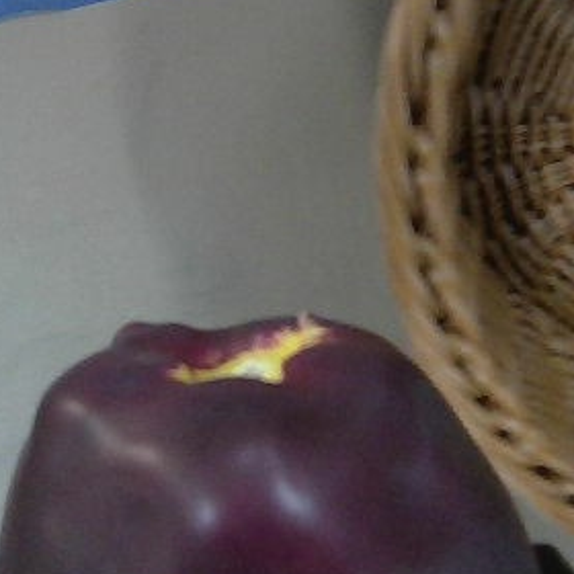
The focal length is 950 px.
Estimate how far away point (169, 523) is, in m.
0.116
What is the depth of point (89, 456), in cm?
12.4
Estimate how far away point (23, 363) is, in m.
0.308
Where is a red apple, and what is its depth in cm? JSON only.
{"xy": [261, 538], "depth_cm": 11.3}
